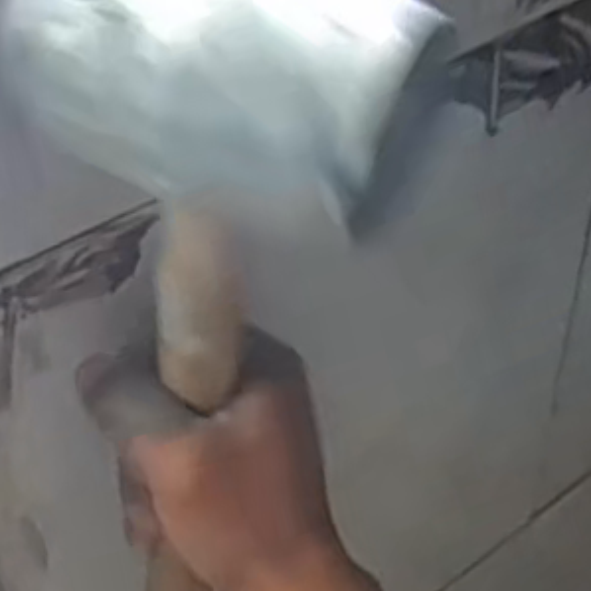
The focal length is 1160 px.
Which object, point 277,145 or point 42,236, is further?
point 42,236

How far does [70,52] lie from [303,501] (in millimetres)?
170

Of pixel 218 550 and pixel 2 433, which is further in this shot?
pixel 2 433

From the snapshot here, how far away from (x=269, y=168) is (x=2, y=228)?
0.12 metres

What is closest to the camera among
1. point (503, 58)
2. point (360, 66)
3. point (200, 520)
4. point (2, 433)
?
point (360, 66)

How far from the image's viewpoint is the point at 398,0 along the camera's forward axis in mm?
295

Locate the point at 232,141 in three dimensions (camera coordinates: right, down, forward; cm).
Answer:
(-1.6, -3.8, 28.7)

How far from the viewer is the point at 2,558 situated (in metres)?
0.46

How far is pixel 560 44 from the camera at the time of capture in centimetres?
56.0

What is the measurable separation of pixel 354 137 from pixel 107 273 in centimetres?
17.7

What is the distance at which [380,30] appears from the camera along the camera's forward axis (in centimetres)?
28.0

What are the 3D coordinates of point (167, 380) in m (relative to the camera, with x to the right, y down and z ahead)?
(-0.042, 0.027, 0.372)

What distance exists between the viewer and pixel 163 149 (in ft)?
0.96

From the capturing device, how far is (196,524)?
0.37m

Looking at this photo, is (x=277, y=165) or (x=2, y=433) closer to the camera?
(x=277, y=165)

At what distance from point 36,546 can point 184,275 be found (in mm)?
182

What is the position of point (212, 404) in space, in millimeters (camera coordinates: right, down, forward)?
(-27, 35, 374)

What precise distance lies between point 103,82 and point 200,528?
0.15 meters

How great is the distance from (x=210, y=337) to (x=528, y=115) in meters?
0.27

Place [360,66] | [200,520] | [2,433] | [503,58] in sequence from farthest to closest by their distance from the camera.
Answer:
[503,58]
[2,433]
[200,520]
[360,66]

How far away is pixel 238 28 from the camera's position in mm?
280

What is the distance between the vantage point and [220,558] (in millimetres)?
371

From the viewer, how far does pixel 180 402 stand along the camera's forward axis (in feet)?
1.22
